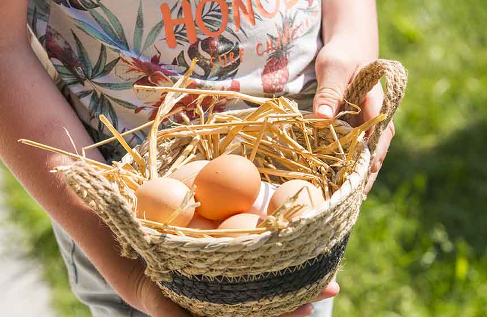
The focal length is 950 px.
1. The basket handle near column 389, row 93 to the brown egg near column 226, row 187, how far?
About 13.5 centimetres.
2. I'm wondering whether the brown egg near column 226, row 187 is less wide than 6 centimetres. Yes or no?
Yes.
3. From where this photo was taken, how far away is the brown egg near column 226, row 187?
About 68.6 centimetres.
